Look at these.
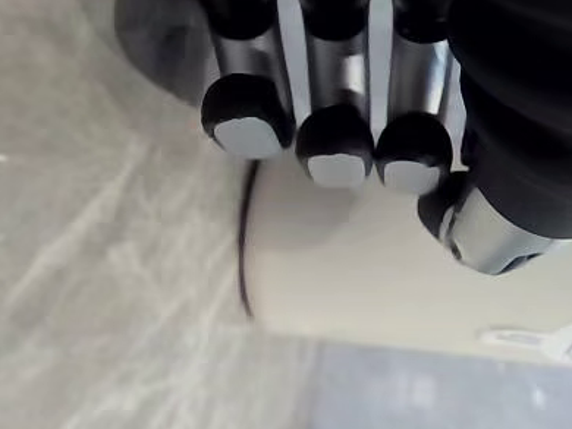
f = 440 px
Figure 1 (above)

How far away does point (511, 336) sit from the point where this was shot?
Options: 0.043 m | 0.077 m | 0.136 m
0.136 m
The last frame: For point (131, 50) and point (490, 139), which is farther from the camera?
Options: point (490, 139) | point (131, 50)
point (131, 50)
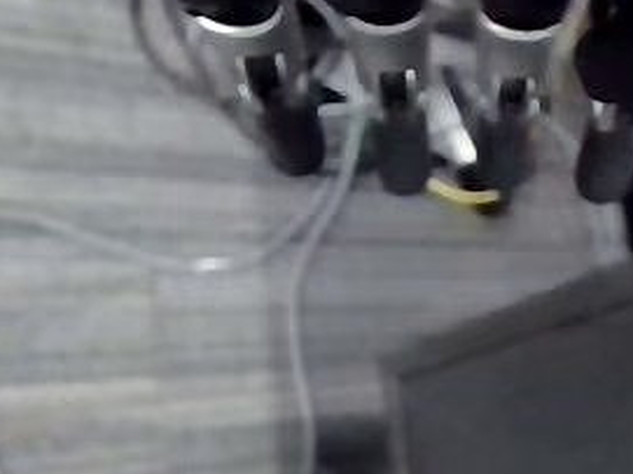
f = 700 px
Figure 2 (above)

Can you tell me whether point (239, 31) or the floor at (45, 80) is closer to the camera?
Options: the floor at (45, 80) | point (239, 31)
point (239, 31)
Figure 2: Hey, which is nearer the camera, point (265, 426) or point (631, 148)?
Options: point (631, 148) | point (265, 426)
point (631, 148)
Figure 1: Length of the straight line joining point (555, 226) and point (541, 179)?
0.016 m
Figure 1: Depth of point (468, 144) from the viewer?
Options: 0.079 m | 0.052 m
0.079 m
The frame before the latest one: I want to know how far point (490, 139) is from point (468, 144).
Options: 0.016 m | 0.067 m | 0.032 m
0.016 m
